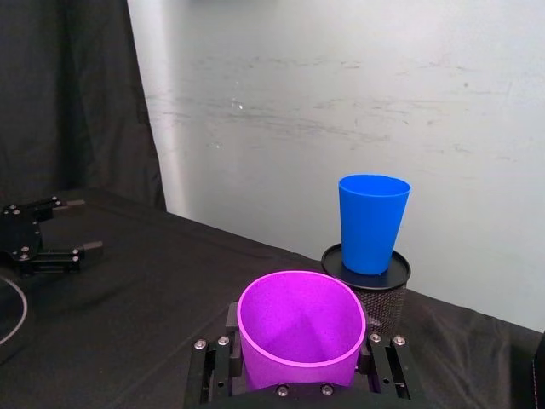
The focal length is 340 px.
Quick check: width of the blue cup near (x=373, y=199) (inches)? A rough figure will do.
2

Estimate the camera's range to the blue cup near (x=373, y=199). (in inches) A rough figure will do.
11

Quick question, how long is the blue cup near (x=373, y=199) (inches)? A rough figure will do.
4

